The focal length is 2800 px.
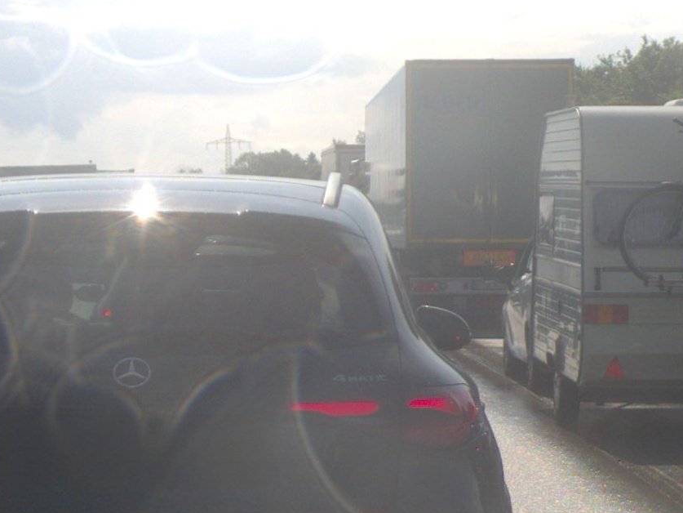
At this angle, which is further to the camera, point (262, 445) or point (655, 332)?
point (655, 332)

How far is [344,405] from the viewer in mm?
6376

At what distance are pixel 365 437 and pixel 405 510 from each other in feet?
0.66

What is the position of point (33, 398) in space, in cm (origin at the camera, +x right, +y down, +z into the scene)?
(-70, 32, 634)

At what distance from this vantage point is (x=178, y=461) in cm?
648

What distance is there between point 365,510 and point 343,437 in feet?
0.59

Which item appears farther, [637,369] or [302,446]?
[637,369]

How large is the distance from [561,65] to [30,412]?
36.1 m

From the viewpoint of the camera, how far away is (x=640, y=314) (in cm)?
1957

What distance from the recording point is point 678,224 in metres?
19.7

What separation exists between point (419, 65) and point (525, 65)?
162cm

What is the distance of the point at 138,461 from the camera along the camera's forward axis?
6396 mm

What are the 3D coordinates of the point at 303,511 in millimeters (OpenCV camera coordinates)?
(-86, 575, 6351)

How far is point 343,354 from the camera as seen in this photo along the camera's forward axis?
6.38 m

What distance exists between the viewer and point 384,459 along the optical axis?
6369 mm

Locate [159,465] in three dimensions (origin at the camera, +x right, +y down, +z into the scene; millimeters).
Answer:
(-420, 478, 6453)

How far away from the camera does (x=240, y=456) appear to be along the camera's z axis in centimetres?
646

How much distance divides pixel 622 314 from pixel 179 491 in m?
13.4

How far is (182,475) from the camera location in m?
6.47

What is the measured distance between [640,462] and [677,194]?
191 cm
